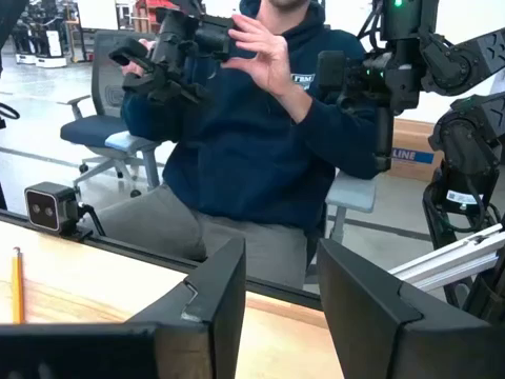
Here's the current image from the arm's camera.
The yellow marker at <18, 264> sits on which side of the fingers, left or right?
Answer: left
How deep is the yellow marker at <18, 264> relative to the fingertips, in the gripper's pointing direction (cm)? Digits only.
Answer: 22.1
